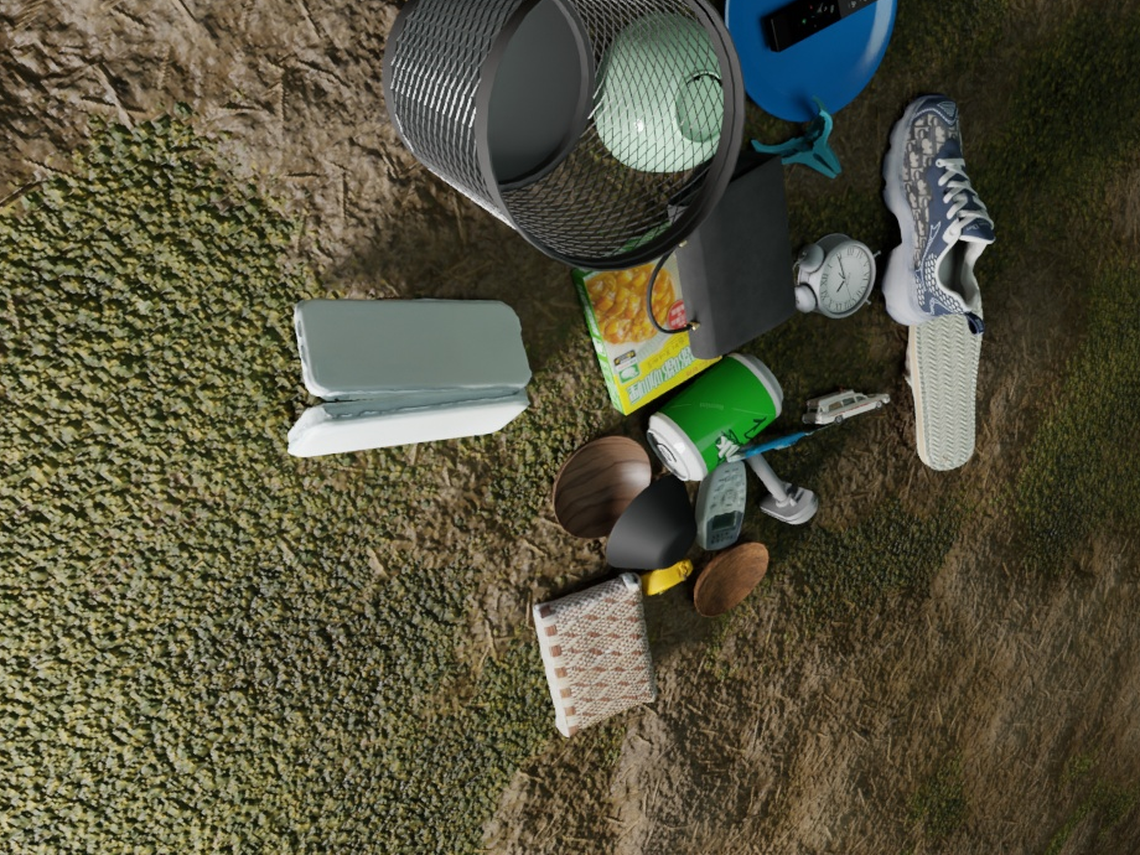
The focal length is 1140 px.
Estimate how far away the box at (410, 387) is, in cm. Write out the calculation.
Edges: (302, 378), (531, 375)
Actual span parallel to the image plane ~ 20.6 cm
Apparent span = sqrt((531 - 302)**2 + (378 - 375)**2) = 229 px
Depth = focal length * actual span / apparent span = 1140 * 20.6 / 229 = 102.6 cm
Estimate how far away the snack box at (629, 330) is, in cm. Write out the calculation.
Edges: (582, 270), (631, 413)
Actual span parallel to the image plane ~ 15.6 cm
Apparent span = sqrt((631 - 582)**2 + (413 - 270)**2) = 151 px
Depth = focal length * actual span / apparent span = 1140 * 15.6 / 151 = 117.8 cm
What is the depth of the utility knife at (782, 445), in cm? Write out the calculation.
Edges: (731, 456), (824, 427)
Actual span parallel to the image plane ~ 11.3 cm
Apparent span = sqrt((824 - 731)**2 + (456 - 427)**2) = 97 px
Depth = focal length * actual span / apparent span = 1140 * 11.3 / 97 = 132.8 cm
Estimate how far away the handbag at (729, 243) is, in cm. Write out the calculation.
Edges: (742, 153), (762, 334)
Actual span parallel to the image plane ~ 17.9 cm
Apparent span = sqrt((762 - 742)**2 + (334 - 153)**2) = 182 px
Depth = focal length * actual span / apparent span = 1140 * 17.9 / 182 = 112.1 cm
